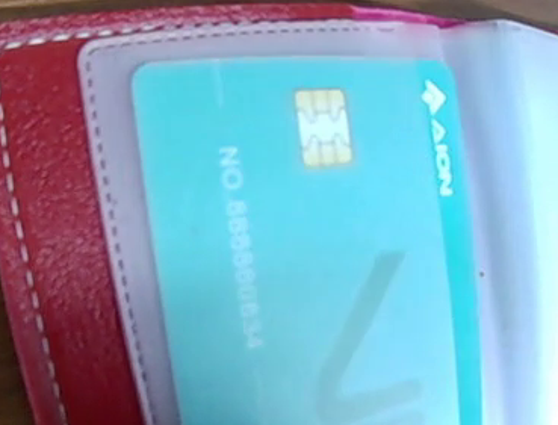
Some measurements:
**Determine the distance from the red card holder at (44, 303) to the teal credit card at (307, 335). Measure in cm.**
4 centimeters

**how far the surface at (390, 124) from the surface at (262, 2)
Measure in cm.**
3 centimeters

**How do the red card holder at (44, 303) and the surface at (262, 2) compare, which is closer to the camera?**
the red card holder at (44, 303)

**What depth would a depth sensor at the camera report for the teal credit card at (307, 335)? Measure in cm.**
9 centimeters

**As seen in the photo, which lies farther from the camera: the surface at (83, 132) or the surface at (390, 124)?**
the surface at (390, 124)

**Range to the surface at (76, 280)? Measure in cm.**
7 centimeters

